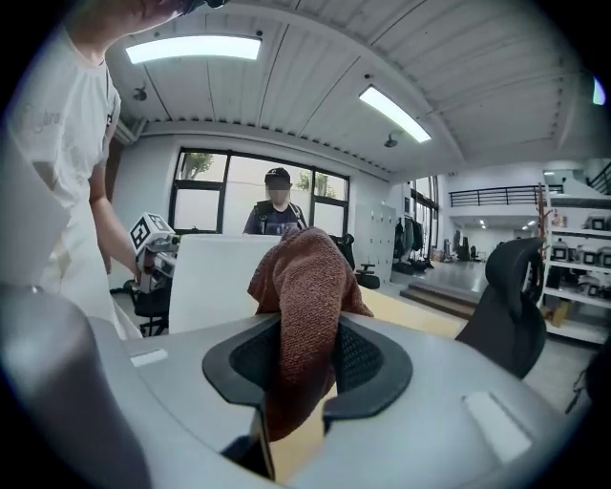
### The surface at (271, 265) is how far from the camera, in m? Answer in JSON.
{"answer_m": 0.11}

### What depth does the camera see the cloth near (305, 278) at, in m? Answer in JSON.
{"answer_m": 0.09}

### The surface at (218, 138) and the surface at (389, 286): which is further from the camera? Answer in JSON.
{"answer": "surface at (389, 286)"}

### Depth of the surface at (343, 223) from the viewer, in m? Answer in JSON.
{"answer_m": 3.24}

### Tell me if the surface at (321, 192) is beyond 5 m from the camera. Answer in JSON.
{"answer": false}

